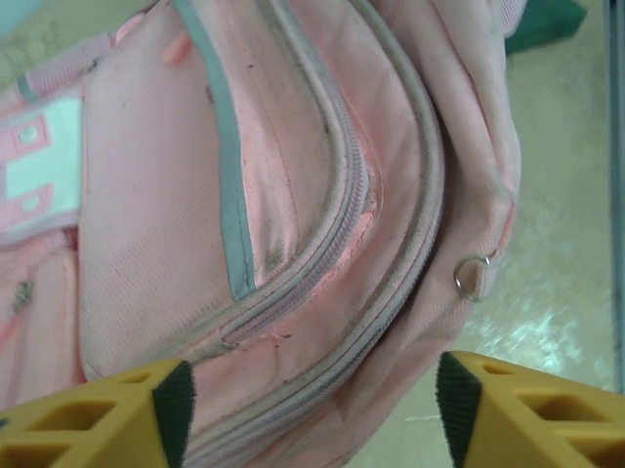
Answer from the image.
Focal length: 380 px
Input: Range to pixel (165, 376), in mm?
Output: Approximately 81 mm
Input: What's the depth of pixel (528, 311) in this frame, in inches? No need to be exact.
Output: Approximately 11 in
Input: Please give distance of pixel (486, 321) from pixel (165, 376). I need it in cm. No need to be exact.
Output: Approximately 26 cm
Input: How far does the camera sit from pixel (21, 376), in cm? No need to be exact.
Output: Approximately 21 cm
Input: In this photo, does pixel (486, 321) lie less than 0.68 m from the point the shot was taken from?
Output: Yes
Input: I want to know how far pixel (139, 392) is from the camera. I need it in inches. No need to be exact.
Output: Approximately 3 in
